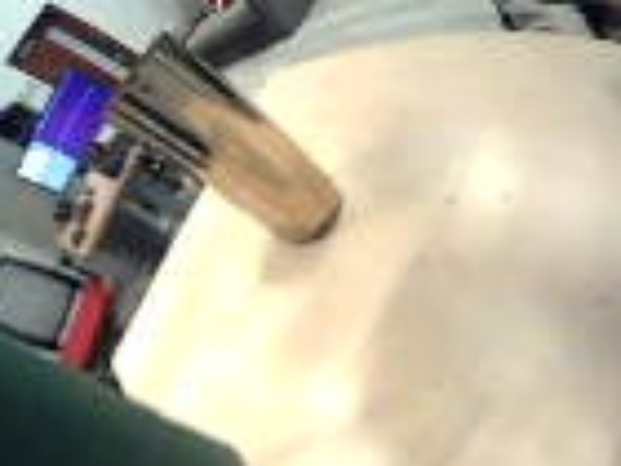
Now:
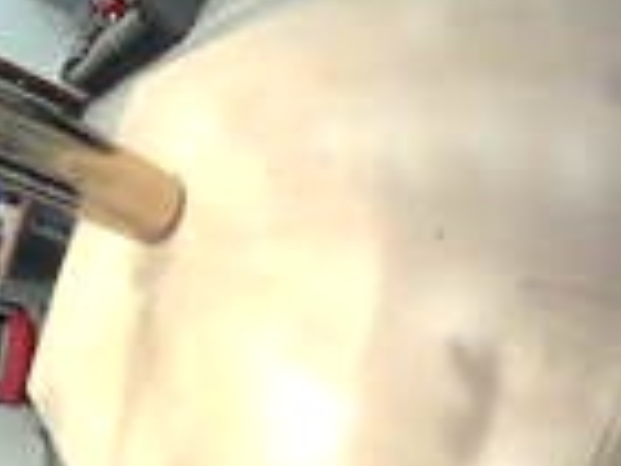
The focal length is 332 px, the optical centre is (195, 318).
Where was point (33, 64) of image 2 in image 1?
[132, 41]
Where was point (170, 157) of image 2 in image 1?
[322, 161]
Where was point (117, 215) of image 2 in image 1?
[275, 208]
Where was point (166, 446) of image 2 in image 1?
[290, 451]
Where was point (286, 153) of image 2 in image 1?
[459, 182]
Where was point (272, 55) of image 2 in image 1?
[439, 78]
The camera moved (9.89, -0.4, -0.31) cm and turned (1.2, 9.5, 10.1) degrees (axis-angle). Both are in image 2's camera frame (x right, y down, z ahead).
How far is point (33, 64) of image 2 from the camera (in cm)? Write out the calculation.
Same point in image 1: (132, 41)
Lens distortion: too large to triangulate
Depth by eye ≈ 302.3 cm
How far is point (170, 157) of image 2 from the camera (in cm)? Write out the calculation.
Same point in image 1: (322, 161)
Lens distortion: too large to triangulate
Depth by eye ≈ 46.4 cm
